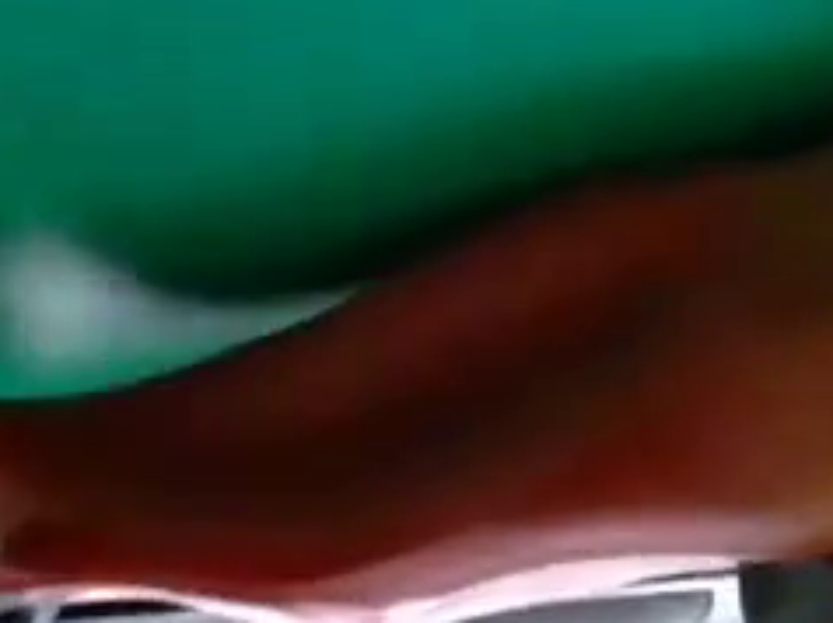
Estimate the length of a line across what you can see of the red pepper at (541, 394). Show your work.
Real size: about 3.5 cm
Edge pixels: (513, 220), (575, 596)
Size in pixels = sqrt((575 - 513)^2 + (596 - 220)^2) = 381 px
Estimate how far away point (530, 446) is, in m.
0.10
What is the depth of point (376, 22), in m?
0.09
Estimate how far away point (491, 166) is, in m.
0.11
